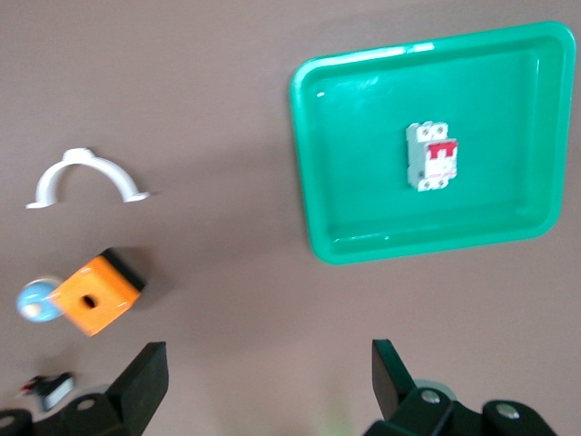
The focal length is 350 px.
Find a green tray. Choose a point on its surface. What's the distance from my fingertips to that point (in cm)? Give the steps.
Where the fingertips would meet: pixel (269, 347), depth ~ 16.4 cm
Green tray: pixel (499, 85), depth ~ 43.6 cm
Ahead = object depth - fingertip depth = 43.6 - 16.4 = 27.2 cm
Right of the fingertips ~ 27.0 cm
Down from the fingertips ~ -22.7 cm
Straight-line distance = sqrt(ahead**2 + right**2 + down**2) = sqrt(27.2**2 + 27.0**2 + (-22.7)**2) = 44.5 cm
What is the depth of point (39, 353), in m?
0.553
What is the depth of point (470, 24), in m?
0.413
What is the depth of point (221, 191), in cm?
47.4
